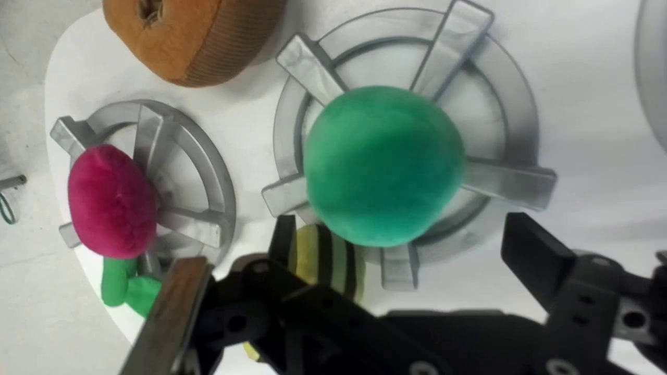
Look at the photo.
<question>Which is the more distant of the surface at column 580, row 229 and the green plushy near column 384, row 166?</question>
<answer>I think the surface at column 580, row 229.</answer>
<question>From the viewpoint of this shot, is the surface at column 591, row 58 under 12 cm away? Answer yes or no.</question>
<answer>No</answer>
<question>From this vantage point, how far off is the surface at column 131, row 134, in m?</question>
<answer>The camera is 0.256 m from the surface at column 131, row 134.</answer>
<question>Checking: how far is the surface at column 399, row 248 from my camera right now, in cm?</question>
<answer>It's 19.9 cm away.</answer>
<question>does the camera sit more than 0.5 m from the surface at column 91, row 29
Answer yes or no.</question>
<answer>No</answer>
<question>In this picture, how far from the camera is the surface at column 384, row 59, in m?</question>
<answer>It's 0.190 m away.</answer>
